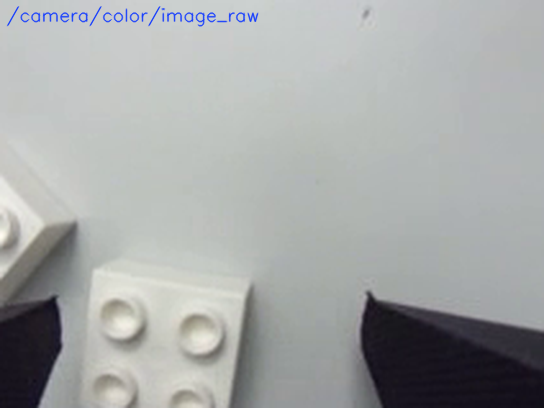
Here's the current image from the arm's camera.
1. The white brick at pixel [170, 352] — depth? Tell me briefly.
Depth: 11.1 cm.
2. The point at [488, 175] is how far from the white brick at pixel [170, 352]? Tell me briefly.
8.0 cm or so.
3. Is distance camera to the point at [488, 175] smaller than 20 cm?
yes
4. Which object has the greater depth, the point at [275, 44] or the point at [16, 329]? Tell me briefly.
The point at [275, 44] lies farther out.
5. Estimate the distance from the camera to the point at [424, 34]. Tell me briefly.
It's roughly 12.9 cm from the lens.
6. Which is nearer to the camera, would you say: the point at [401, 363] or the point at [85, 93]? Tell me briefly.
I'd say the point at [401, 363].
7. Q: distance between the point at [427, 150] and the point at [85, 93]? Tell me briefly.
That's roughly 8.1 cm.
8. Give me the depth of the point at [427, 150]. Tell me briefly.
Somewhere near 12.9 cm.
